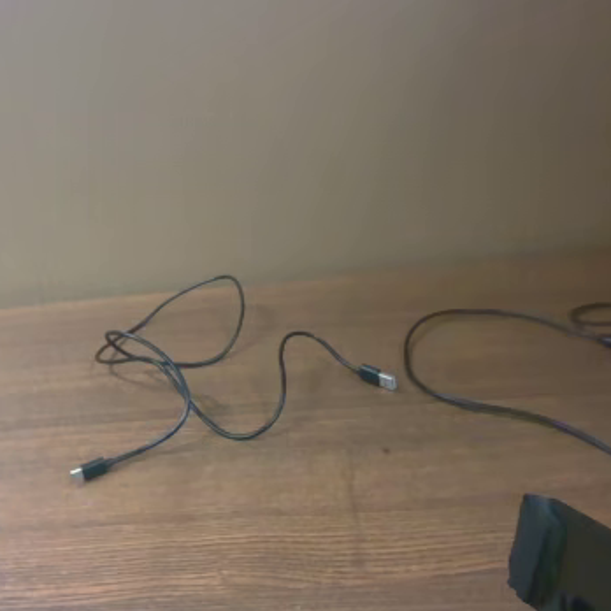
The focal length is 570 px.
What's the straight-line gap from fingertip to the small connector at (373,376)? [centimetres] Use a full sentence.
The Euclidean distance from the gripper fingertips to the small connector at (373,376) is 35 centimetres.
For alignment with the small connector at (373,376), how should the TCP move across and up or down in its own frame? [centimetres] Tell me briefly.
You'd move 9 centimetres right and 15 centimetres down.
